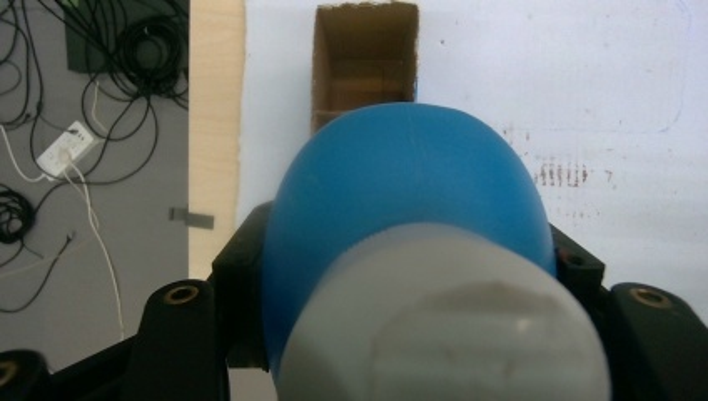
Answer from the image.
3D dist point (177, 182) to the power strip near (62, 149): 0.44 meters
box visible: Yes
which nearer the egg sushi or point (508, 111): Not in this picture
